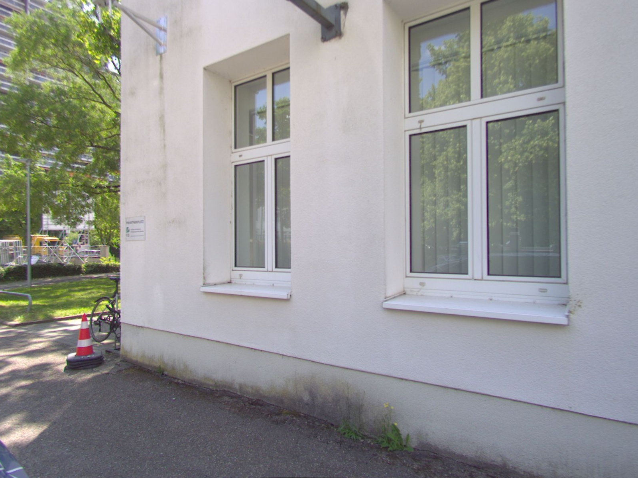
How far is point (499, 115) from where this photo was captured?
2937mm

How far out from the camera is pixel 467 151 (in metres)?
3.57

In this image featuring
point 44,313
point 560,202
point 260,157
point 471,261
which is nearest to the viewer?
point 560,202

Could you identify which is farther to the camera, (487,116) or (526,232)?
(526,232)

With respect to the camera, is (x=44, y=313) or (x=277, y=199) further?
(x=44, y=313)

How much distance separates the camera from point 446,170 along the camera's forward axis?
362cm

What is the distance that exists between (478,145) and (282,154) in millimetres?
1807

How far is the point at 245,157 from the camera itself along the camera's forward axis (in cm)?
429

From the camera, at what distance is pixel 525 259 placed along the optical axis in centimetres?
330

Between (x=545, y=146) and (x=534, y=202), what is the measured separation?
0.43 meters

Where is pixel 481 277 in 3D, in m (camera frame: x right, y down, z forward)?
(1.20, 0.27, 3.00)

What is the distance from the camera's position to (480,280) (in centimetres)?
299

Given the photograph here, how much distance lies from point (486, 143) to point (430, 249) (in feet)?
3.28

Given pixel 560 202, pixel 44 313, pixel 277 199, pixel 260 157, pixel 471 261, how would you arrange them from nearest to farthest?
pixel 560 202, pixel 471 261, pixel 260 157, pixel 277 199, pixel 44 313

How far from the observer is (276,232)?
4651mm

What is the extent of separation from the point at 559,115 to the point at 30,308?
9.55 metres

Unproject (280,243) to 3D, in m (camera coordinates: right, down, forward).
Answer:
(-0.41, 0.04, 4.08)

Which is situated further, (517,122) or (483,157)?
(517,122)

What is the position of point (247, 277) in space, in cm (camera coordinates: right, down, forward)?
(-77, 40, 426)

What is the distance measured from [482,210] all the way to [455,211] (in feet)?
1.70

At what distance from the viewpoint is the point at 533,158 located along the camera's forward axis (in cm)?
330

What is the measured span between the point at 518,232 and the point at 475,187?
52 centimetres

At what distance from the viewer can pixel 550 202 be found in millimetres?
3266
